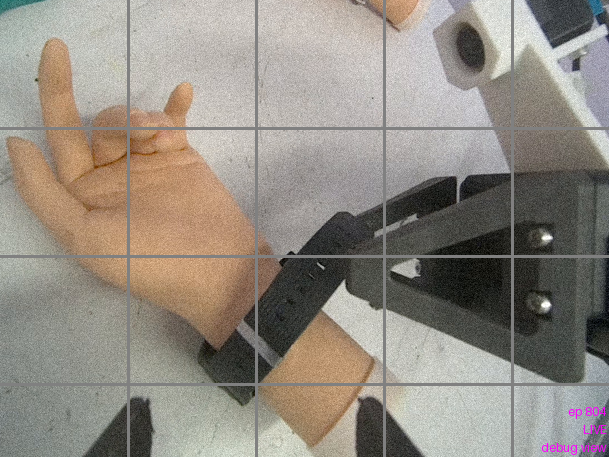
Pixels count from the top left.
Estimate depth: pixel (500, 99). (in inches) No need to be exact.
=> 7
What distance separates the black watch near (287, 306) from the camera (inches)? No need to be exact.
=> 7
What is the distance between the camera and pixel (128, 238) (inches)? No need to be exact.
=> 6
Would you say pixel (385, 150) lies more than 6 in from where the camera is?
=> yes
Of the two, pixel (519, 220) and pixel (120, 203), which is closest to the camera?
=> pixel (519, 220)
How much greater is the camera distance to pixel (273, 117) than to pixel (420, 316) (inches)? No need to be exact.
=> 6
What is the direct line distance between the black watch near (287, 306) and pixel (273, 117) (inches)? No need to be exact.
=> 7
